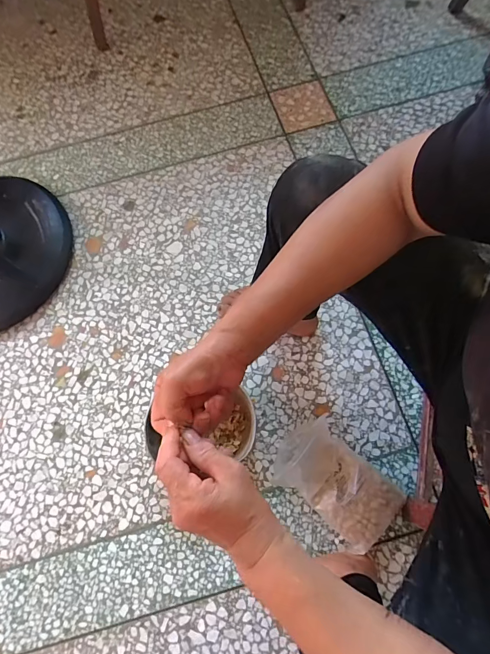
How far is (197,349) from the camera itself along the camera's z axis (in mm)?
338

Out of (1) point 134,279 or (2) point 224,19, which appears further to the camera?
(2) point 224,19

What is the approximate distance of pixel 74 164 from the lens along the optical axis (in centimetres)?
96.0

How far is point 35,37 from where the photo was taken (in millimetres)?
1068

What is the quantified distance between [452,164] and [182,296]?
651 millimetres

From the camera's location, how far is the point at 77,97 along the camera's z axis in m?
1.015

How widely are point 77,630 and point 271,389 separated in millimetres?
582

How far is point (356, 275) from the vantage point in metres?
0.353

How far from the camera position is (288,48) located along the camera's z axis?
1.011 meters

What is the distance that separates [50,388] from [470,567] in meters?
0.796

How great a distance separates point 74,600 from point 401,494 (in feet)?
2.141

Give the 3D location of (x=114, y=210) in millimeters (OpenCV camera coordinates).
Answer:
(-329, -285, 921)

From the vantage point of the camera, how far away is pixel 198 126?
0.982 m

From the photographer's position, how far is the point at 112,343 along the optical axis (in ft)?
2.694

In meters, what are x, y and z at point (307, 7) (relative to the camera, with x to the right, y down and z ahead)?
(0.171, -0.883, 1.054)

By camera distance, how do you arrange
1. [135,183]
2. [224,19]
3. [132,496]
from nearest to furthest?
[132,496], [135,183], [224,19]

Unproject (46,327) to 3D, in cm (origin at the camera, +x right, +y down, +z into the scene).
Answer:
(-46.2, 0.5, 83.6)

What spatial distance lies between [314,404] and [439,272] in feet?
1.381

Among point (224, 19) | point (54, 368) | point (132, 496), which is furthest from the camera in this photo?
point (224, 19)

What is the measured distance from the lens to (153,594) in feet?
2.187

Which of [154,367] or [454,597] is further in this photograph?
[154,367]

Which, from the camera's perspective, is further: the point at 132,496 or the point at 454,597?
the point at 132,496

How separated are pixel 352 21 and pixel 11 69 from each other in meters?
0.961
